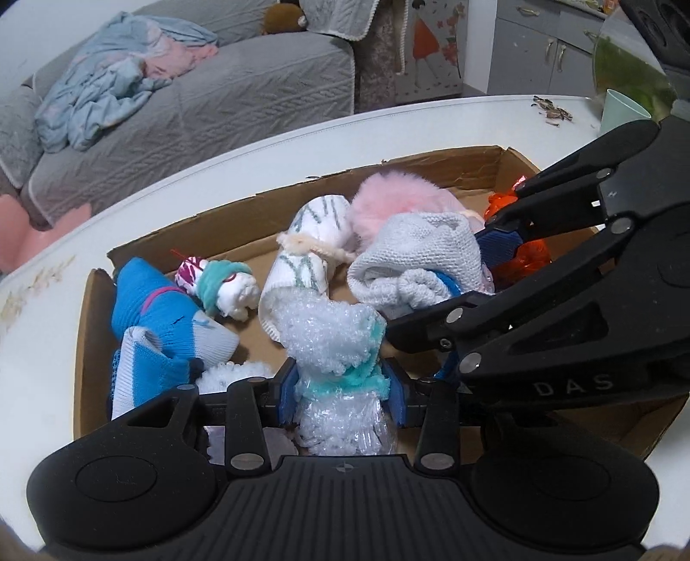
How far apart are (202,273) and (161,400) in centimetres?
9.8

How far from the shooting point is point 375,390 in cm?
12.1

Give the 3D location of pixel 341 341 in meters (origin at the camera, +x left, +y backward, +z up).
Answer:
(0.002, -0.123, -0.020)

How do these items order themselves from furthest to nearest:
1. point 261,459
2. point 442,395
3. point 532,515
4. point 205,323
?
point 205,323 → point 442,395 → point 261,459 → point 532,515

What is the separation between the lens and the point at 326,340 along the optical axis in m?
0.124

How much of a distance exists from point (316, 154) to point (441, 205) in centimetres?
17.4

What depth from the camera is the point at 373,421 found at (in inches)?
4.61

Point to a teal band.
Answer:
(346, 382)

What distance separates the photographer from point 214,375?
13.5cm

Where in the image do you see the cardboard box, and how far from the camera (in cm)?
[93,310], 13.8 cm

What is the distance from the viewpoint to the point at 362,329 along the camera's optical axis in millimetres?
127

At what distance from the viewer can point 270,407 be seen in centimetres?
9.6

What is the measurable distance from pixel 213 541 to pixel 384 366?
10.2 centimetres

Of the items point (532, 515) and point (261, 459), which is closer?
point (532, 515)

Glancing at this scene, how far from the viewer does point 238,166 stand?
292mm

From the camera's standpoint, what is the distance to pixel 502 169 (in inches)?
8.29

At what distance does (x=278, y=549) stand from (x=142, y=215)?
0.320 metres

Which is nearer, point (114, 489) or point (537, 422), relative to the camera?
point (114, 489)

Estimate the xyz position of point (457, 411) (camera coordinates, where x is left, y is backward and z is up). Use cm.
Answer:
(-3.1, -8.2, -3.4)
